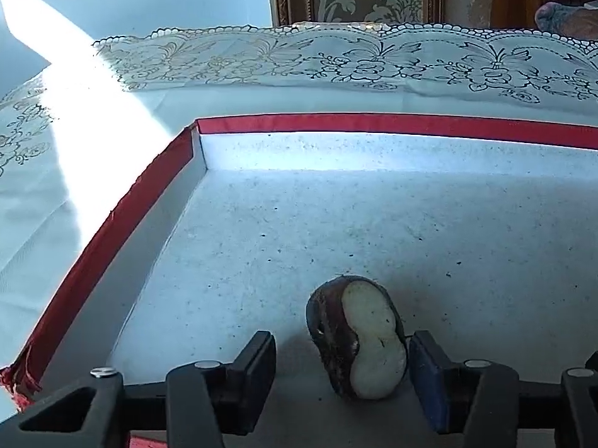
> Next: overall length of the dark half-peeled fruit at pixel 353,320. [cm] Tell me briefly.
close to 4.1 cm
